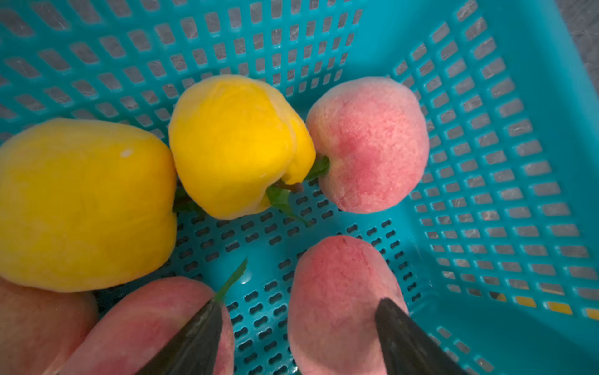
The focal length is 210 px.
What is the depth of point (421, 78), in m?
0.136
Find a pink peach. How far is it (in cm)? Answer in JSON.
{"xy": [365, 121], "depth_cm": 10.4}
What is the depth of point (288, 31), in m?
0.114
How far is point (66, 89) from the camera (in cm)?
9.0
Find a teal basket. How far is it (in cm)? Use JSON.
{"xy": [487, 244], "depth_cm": 13.5}
